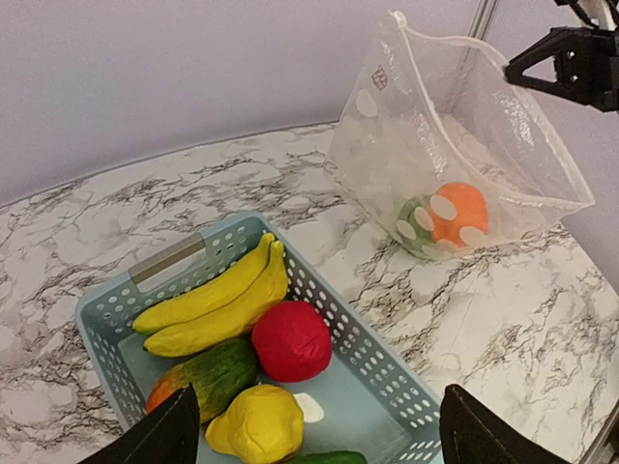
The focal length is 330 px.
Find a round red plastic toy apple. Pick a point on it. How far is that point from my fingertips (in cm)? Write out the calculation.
Where the fingertips would meet: at (318, 408), depth: about 9.3 cm
Round red plastic toy apple: at (291, 337), depth: about 26.5 cm
Ahead = object depth - fingertip depth = 26.5 - 9.3 = 17.2 cm
Right of the fingertips: about -2.1 cm
Down from the fingertips: about 3.0 cm
Distance = sqrt(ahead^2 + right^2 + down^2) = sqrt(17.2^2 + (-2.1)^2 + 3.0^2) = 17.6 cm
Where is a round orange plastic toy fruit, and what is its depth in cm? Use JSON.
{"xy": [469, 224], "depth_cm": 28.4}
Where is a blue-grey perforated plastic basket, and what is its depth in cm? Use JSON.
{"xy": [381, 411], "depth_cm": 29.5}
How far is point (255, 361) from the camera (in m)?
0.277
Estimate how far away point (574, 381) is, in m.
0.329
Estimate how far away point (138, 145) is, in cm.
48.6
